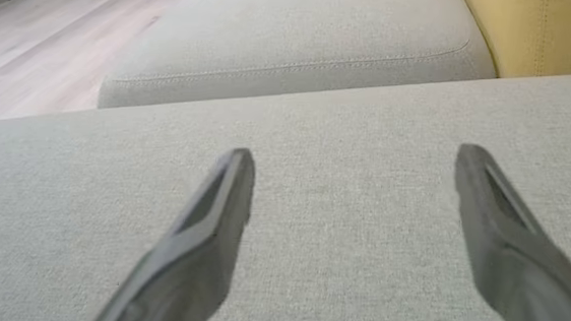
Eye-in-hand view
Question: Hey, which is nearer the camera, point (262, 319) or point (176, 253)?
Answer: point (176, 253)

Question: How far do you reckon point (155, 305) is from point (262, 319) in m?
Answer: about 0.188 m

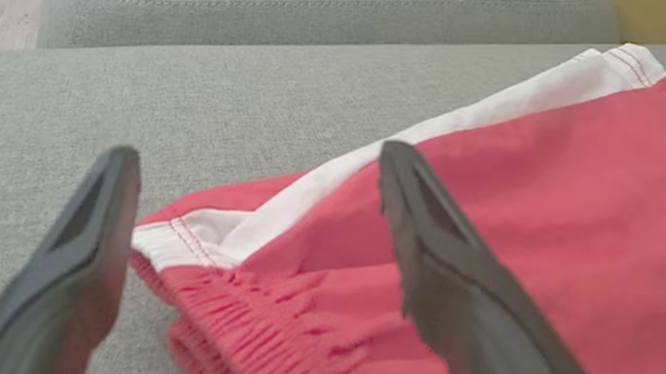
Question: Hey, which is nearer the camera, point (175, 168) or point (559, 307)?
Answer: point (559, 307)

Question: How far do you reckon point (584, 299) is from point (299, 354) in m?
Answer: about 0.073 m

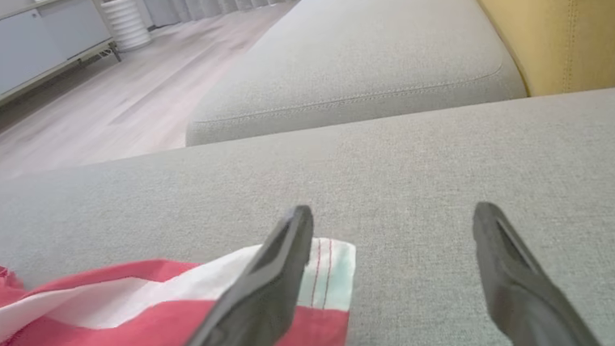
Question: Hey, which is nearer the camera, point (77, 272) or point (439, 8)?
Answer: point (77, 272)

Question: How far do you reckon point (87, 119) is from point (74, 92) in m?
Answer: about 0.726 m

